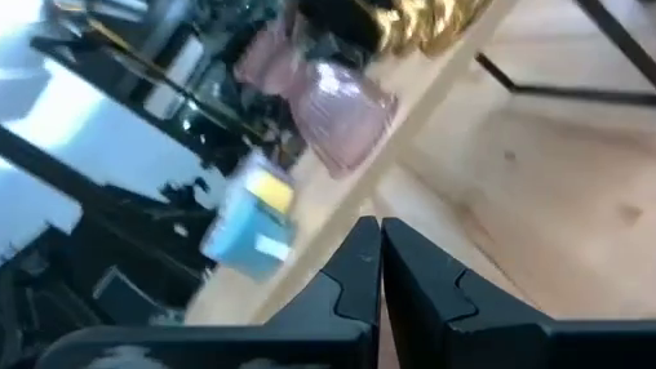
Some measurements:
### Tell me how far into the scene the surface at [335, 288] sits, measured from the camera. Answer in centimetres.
~6.9 centimetres.

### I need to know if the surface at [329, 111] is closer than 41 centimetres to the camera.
Yes.

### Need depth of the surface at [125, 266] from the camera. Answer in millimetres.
~2731 millimetres.

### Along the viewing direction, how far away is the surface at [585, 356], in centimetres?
~3.4 centimetres.

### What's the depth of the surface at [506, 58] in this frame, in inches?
~19.9 inches.

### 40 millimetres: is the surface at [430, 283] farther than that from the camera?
Yes.

